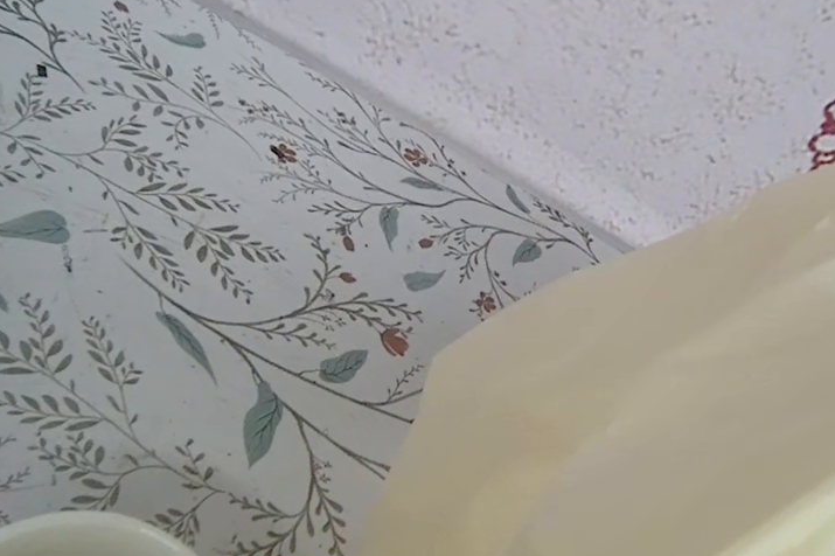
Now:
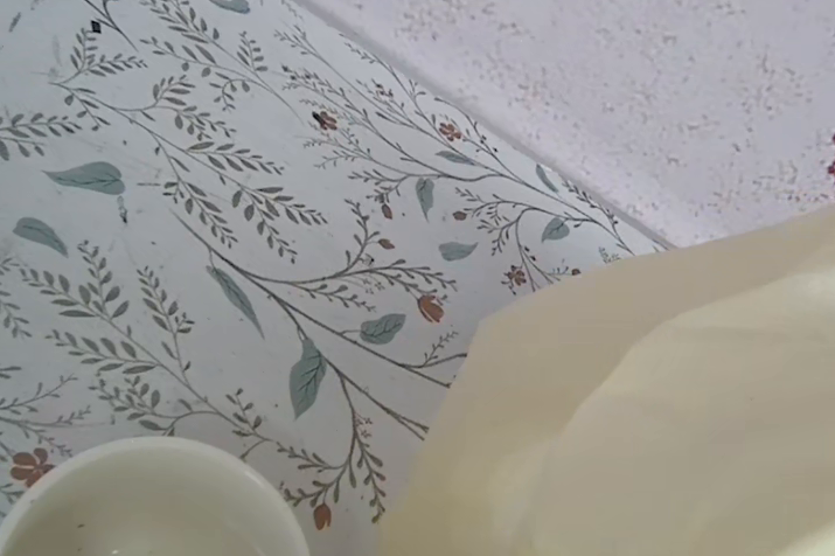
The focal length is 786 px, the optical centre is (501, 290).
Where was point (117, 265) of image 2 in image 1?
[60, 317]
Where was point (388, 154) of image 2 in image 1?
[350, 184]
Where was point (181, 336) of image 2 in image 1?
[128, 388]
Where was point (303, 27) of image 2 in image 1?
[261, 59]
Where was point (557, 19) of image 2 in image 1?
[521, 38]
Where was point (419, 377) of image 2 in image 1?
[382, 415]
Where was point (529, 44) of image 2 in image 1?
[494, 65]
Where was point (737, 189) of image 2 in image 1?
[714, 201]
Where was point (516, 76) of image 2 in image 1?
[483, 97]
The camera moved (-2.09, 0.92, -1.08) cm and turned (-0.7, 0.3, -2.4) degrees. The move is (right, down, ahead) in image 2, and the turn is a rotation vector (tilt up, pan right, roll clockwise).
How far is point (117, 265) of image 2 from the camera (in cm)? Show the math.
In image 1: (60, 317)
Lens distortion: small
Without the rotation = (60, 317) rotated by (0.7, -0.3, 2.4) degrees = (54, 289)
Disparity in x = 54 - 117 = -63 px
Pixels from centre = 54 - 501 = -447 px
Depth = (focal length * move right - pixels from centre * move ahead) / disparity = (786 * (-2.09) - (-447) * (-1.08)) / (-63) = (-1642.74 - 482.76) / (-63) = -2125.5 / (-63) = 33.7 cm
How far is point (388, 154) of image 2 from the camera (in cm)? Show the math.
In image 1: (350, 184)
Lens distortion: small, but non-square pixels can throw off triangulation
Depth by eye ≈ 47.3 cm
